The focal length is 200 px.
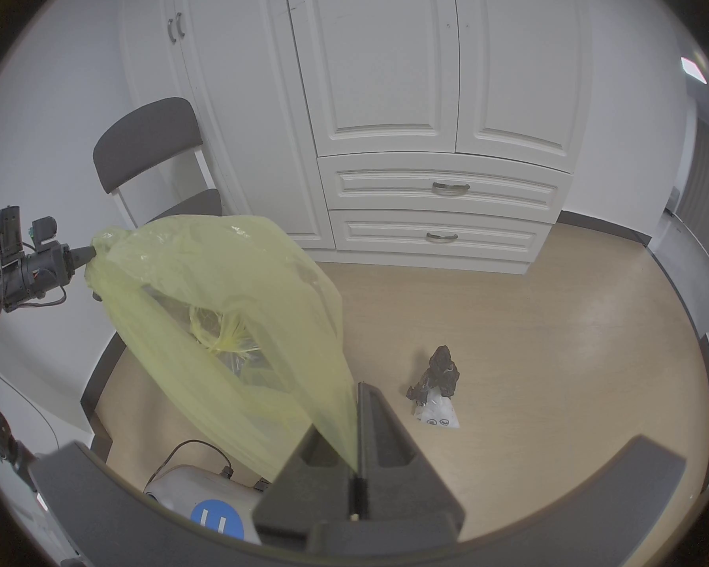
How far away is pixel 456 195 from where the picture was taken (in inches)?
21.73

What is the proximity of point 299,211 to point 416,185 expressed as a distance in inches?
16.39

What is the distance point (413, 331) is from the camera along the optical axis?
2.046ft

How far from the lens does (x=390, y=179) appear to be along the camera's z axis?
0.563 m

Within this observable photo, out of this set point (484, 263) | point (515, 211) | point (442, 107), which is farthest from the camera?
point (484, 263)

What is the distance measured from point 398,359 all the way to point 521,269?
0.626 metres

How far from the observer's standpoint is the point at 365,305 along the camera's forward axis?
2.363 ft

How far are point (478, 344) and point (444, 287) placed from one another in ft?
0.809

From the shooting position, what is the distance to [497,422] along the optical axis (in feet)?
1.311

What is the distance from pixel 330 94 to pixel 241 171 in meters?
0.410

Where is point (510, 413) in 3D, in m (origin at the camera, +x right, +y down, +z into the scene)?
(0.413, 0.344, 0.405)

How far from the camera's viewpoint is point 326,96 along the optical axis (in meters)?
0.421

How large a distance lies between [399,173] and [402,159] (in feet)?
0.143

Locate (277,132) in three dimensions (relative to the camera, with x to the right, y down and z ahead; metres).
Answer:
(-0.232, -0.455, 0.509)

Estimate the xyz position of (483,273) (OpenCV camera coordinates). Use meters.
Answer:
(0.523, -0.040, 0.752)

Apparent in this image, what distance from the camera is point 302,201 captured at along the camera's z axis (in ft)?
2.238

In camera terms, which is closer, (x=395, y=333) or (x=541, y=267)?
(x=395, y=333)

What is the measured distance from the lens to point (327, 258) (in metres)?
0.879

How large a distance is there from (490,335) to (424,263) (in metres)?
0.361

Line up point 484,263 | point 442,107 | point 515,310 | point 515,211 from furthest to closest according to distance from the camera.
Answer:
point 484,263
point 515,310
point 515,211
point 442,107

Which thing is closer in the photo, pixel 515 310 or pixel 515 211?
pixel 515 211

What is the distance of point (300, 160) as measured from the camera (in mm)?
569
